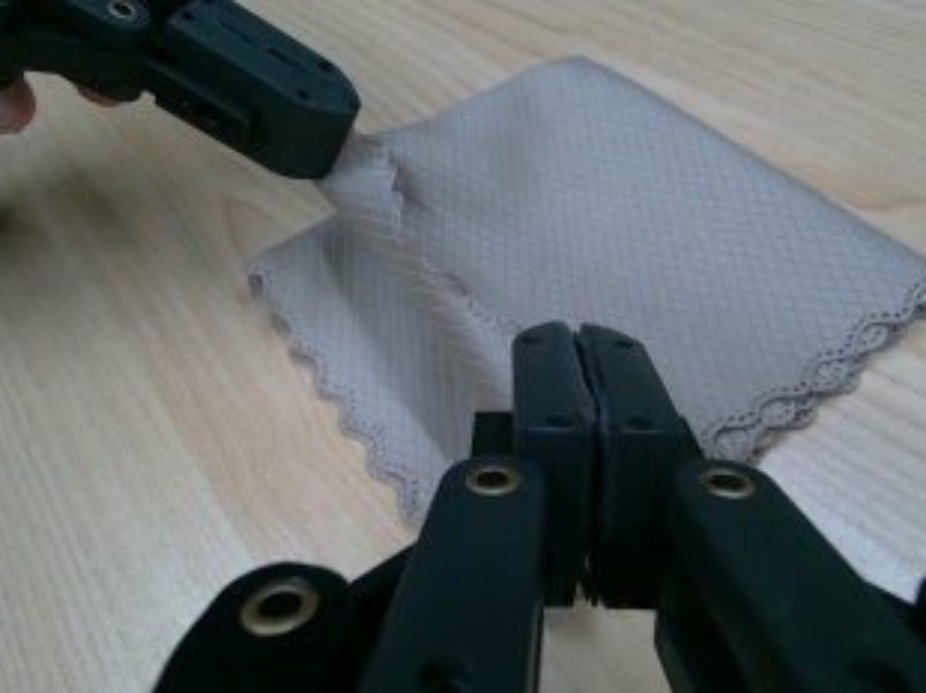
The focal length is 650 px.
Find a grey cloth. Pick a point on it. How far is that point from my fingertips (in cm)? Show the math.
Where the fingertips would meet: pixel (569, 408), depth ≈ 11.2 cm
Grey cloth: pixel (554, 204), depth ≈ 17.4 cm
Forward = object depth - fingertip depth = 17.4 - 11.2 = 6.2 cm
Right of the fingertips ≈ 0.1 cm
Down from the fingertips ≈ -5.0 cm
Total distance = √(forward² + right² + down²) = √(6.2² + 0.1² + (-5.0)²) = 8.0 cm
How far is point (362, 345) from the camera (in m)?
0.163
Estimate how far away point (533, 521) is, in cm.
6.5
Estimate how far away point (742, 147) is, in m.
0.176
